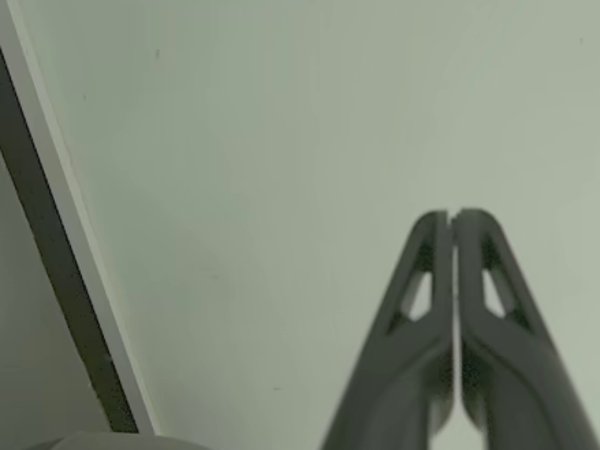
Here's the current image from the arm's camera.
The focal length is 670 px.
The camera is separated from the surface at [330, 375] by 35.9 inches.
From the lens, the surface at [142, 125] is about 29.3 inches away.
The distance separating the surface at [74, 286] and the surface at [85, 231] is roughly 3.7 inches.
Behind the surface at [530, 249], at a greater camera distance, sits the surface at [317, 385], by 7.6 inches.
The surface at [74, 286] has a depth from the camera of 35.2 inches.
